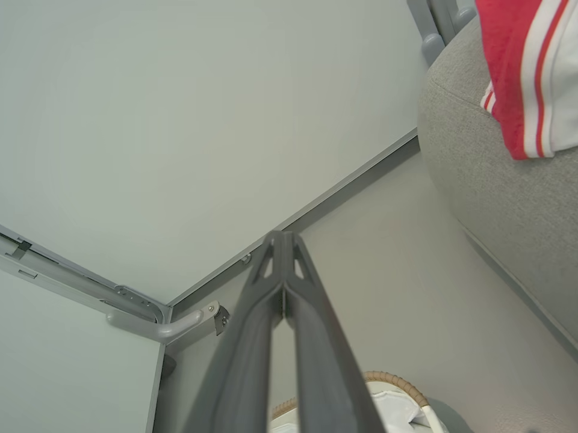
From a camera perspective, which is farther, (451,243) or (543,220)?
(451,243)

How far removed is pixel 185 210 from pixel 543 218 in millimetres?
665

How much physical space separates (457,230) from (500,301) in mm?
151

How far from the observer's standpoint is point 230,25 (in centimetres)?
50.1

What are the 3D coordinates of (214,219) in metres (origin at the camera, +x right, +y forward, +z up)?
(-0.192, 0.750, -0.008)

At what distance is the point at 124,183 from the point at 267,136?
1.105 ft

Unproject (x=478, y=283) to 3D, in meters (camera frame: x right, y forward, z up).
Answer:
(0.312, 0.498, -0.111)

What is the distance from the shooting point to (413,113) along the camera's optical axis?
66.5 centimetres

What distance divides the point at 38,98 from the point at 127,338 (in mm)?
579

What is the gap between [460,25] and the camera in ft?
1.83

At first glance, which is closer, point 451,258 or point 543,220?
point 543,220

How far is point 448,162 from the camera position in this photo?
33.4 cm

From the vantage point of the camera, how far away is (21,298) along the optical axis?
22.68 inches

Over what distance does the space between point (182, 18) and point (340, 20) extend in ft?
0.90

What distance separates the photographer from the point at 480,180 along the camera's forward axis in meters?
0.29

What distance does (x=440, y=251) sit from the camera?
0.57 m

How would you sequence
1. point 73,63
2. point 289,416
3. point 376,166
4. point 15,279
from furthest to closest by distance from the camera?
point 376,166 → point 15,279 → point 73,63 → point 289,416

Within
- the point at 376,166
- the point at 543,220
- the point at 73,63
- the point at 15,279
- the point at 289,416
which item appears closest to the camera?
the point at 543,220

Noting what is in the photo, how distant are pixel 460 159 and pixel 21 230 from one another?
89.7 cm

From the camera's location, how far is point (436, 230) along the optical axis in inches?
23.61

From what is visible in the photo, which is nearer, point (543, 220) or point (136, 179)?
point (543, 220)

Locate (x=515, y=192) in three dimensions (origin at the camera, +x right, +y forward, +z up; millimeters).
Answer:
(185, 247, 20)

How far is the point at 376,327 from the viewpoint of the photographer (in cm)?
56.1
